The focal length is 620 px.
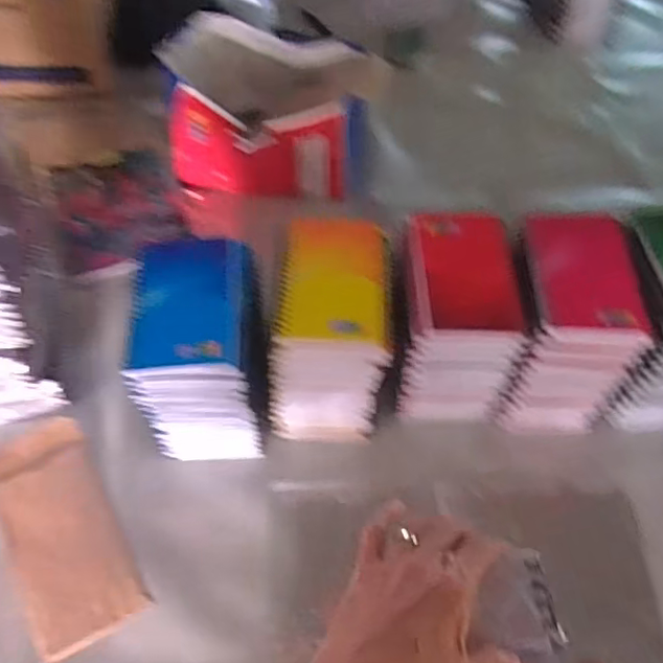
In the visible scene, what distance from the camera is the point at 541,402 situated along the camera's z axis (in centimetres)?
59.0

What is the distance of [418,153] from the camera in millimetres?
879

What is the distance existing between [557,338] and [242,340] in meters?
0.252

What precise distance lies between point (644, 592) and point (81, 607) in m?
0.468

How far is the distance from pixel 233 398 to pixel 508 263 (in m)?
0.255

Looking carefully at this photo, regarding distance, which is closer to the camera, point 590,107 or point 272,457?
point 272,457

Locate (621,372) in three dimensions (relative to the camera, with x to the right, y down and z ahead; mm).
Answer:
(253, 36, 539)

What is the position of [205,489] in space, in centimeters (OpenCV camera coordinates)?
(-11.7, 14.6, 57.3)

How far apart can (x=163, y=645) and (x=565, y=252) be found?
46.3cm

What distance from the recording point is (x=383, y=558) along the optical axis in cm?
37.7

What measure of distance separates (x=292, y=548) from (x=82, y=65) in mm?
647

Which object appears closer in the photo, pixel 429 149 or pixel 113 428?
pixel 113 428

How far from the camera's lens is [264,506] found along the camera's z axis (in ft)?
1.848

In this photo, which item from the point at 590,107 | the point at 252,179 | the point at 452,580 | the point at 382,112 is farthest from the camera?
the point at 590,107

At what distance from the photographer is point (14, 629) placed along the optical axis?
0.488m

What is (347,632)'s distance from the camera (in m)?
0.327

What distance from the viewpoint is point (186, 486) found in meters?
0.572

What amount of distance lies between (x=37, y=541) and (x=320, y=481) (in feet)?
0.812

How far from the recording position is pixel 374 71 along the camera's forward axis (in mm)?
765

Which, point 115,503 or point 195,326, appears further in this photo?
point 115,503

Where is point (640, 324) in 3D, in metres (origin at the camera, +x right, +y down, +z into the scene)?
(0.247, -0.005, 0.494)

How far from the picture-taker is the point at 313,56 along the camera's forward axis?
0.768 metres

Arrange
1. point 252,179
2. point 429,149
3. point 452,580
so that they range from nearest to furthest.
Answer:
point 452,580 < point 252,179 < point 429,149
